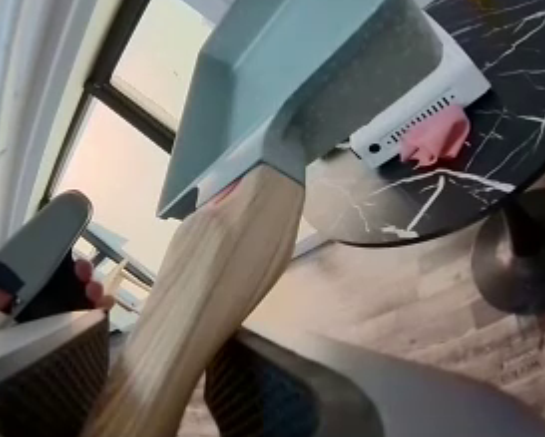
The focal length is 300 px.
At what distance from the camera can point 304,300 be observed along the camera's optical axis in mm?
1937

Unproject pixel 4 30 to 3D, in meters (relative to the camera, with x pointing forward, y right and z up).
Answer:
(0.855, -1.190, 0.875)

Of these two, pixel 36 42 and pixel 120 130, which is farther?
pixel 120 130

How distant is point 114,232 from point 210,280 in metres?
3.218

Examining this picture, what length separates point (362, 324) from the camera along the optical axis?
1505mm

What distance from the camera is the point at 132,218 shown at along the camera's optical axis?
2.659 m

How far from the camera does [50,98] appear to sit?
1479mm

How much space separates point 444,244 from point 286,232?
1588 mm

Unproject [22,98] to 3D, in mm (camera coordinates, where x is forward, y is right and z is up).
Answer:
(1420, -1604, 777)

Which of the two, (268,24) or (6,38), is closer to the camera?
(268,24)

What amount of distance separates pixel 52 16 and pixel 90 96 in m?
0.698

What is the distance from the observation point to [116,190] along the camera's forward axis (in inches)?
95.80

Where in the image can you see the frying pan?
(298, 56)

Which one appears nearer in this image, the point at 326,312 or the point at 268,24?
the point at 268,24

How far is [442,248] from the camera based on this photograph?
1.458m

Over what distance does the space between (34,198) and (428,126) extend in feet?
10.349

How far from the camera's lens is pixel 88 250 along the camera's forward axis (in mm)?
3140

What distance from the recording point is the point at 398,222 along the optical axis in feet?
1.683
